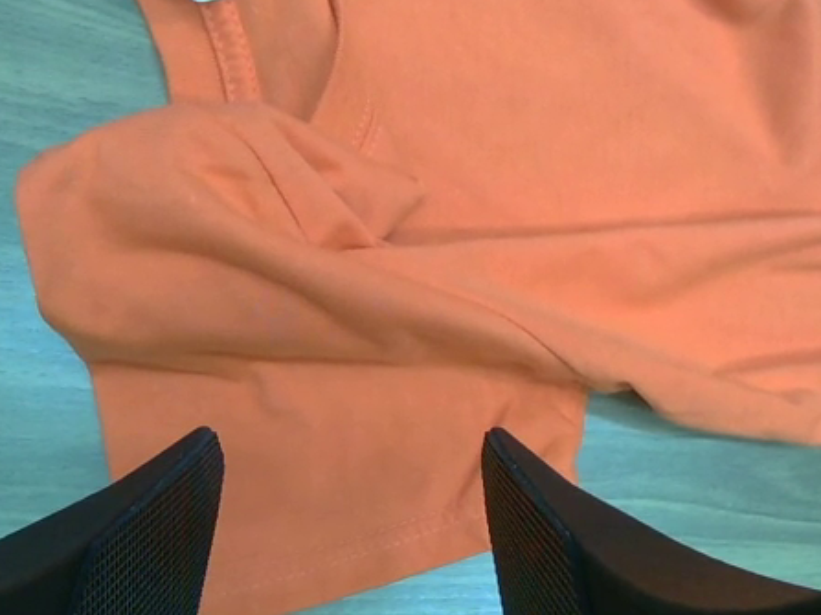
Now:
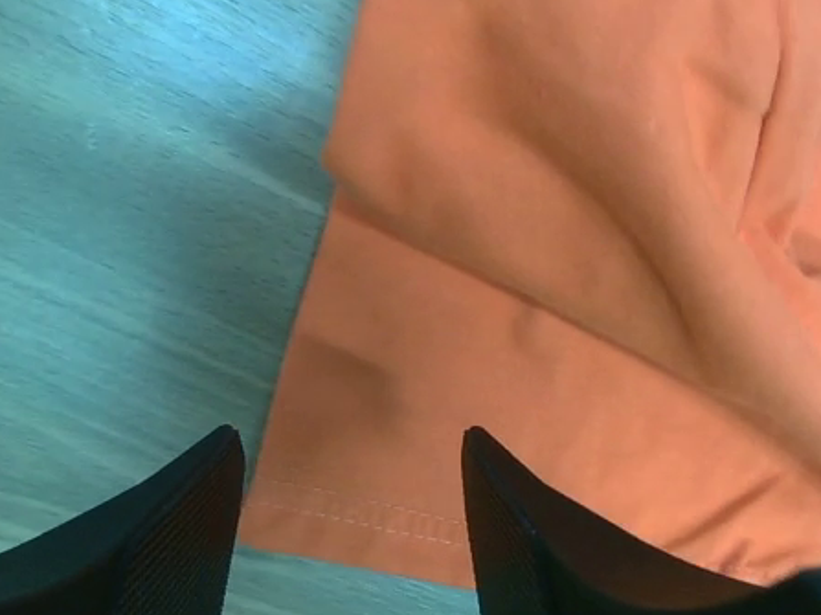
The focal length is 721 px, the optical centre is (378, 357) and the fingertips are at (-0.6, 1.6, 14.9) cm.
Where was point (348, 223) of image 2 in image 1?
[98, 369]
